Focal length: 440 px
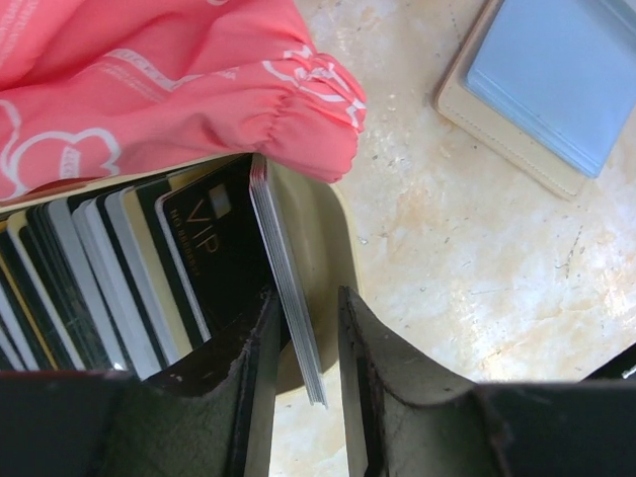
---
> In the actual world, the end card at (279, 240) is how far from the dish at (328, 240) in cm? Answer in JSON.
{"value_cm": 3.6}
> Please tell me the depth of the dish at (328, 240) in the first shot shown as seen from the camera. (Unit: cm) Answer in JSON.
{"value_cm": 17.5}
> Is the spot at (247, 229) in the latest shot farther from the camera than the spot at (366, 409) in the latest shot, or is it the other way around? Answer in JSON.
{"value": "spot at (247, 229) in the latest shot"}
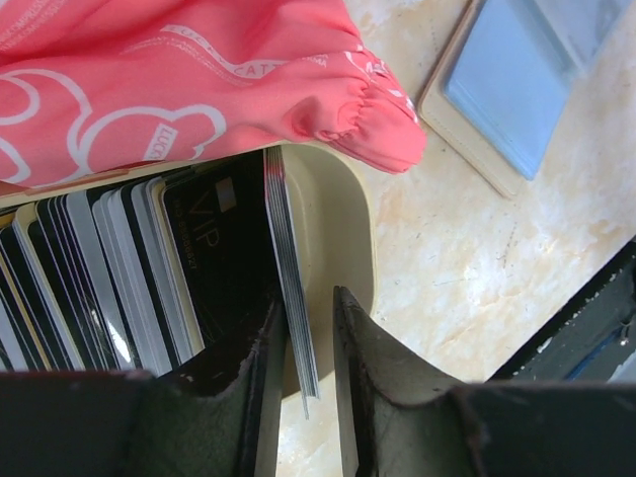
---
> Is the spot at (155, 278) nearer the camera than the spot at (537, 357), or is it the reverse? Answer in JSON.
{"value": "spot at (155, 278)"}
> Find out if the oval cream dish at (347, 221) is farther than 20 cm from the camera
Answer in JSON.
{"value": false}
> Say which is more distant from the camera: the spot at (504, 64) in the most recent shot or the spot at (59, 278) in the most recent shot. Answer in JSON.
{"value": "spot at (504, 64) in the most recent shot"}
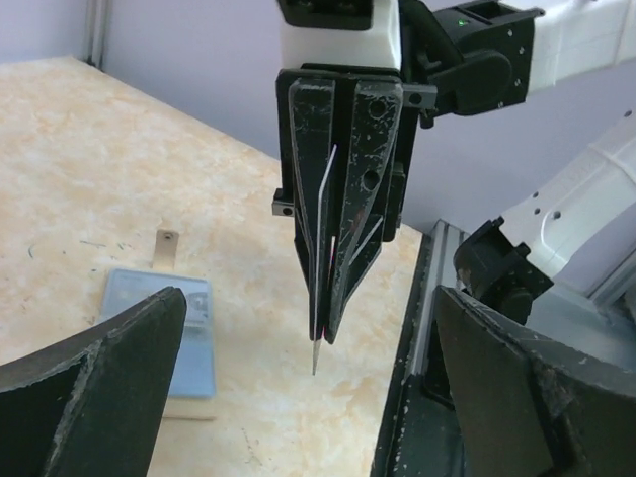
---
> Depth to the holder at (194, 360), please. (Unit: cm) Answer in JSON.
{"value_cm": 36.6}
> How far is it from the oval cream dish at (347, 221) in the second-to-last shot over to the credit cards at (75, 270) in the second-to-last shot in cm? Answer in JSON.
{"value_cm": 9.7}
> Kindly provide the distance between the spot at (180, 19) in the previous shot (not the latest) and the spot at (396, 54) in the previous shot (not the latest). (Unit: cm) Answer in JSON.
{"value_cm": 11.6}
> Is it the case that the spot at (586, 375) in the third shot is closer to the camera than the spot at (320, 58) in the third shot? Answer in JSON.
{"value": true}
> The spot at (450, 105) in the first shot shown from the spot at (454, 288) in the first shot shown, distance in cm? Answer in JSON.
{"value_cm": 9.7}
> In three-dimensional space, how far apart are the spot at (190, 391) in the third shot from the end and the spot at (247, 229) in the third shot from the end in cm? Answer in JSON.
{"value_cm": 10.3}
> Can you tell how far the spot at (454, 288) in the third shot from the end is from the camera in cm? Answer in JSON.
{"value_cm": 23.9}
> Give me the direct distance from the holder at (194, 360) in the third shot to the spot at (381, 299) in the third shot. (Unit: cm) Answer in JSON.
{"value_cm": 25.9}
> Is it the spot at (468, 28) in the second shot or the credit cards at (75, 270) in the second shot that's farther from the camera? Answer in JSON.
{"value": "spot at (468, 28) in the second shot"}
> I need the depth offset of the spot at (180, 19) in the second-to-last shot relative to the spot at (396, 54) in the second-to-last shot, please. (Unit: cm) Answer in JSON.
{"value_cm": -8.6}
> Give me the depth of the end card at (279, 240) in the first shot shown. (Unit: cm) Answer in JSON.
{"value_cm": 14.3}
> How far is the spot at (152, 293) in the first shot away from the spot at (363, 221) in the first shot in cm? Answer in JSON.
{"value_cm": 10.2}
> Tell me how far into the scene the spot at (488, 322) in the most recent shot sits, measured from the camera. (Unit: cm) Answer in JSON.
{"value_cm": 11.2}
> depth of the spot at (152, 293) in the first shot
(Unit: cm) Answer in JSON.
{"value_cm": 15.8}
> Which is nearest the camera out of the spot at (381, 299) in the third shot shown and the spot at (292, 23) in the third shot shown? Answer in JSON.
{"value": "spot at (292, 23) in the third shot shown"}
